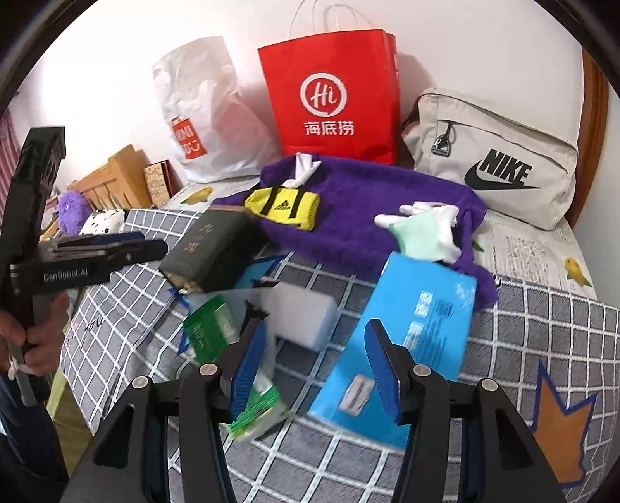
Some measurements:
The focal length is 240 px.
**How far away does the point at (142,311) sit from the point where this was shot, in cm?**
27.3 cm

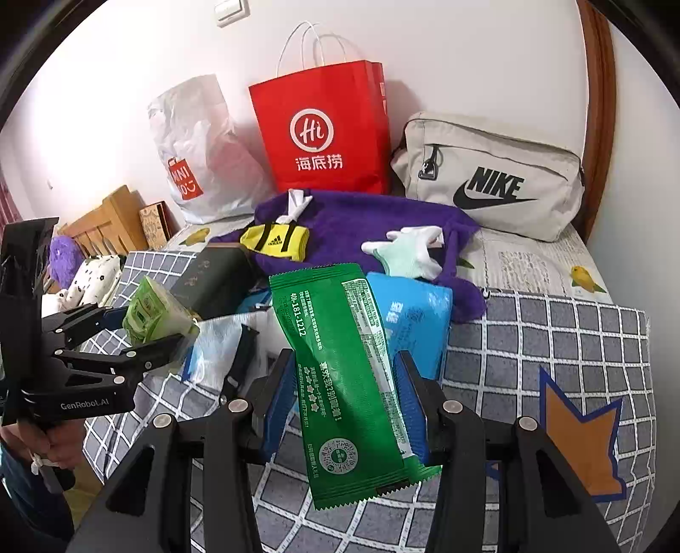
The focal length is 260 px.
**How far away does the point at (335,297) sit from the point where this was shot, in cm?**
13.9 cm

